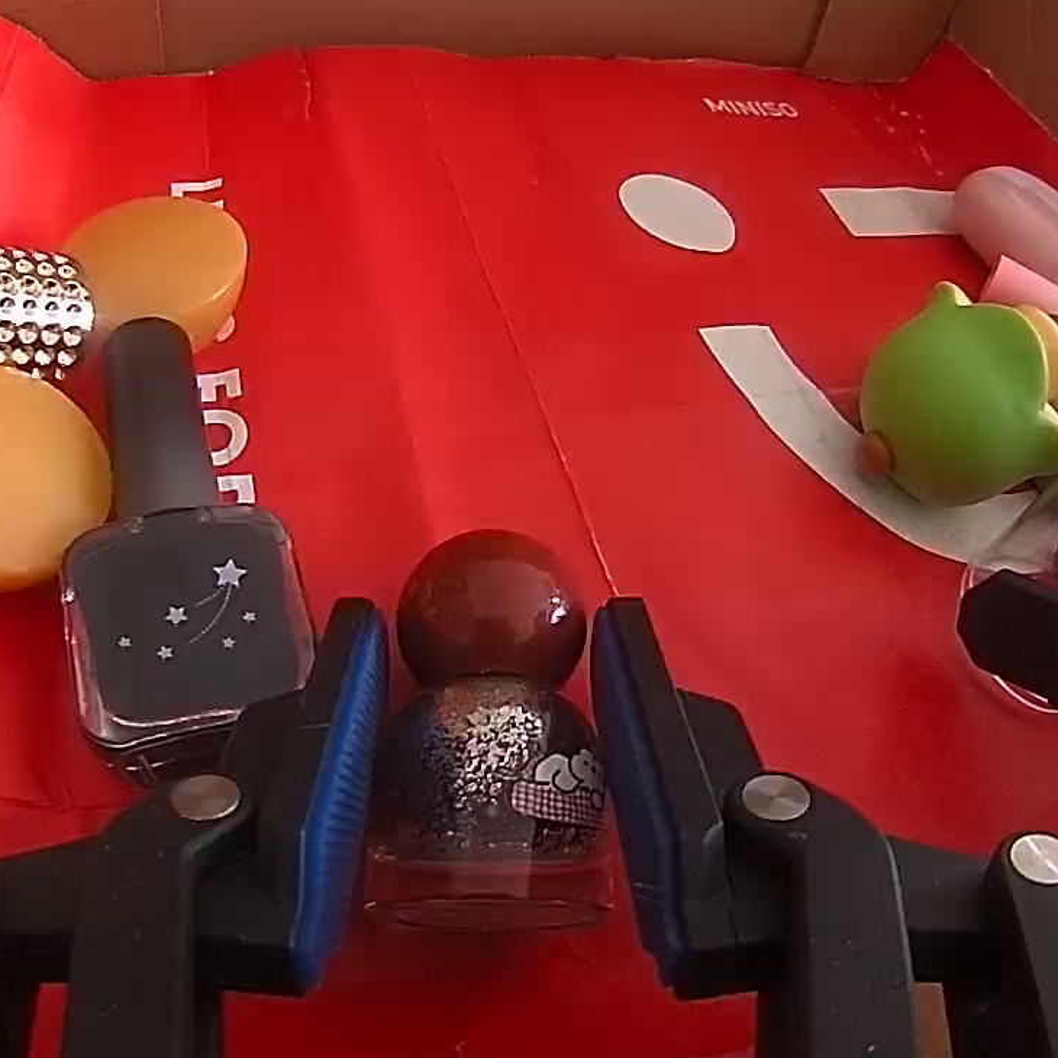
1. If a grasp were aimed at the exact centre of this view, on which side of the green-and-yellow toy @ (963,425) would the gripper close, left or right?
Left
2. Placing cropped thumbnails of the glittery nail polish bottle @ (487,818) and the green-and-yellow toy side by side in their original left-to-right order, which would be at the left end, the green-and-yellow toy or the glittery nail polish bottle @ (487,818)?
The glittery nail polish bottle
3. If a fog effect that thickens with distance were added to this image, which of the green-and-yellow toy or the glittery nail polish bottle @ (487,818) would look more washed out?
The green-and-yellow toy
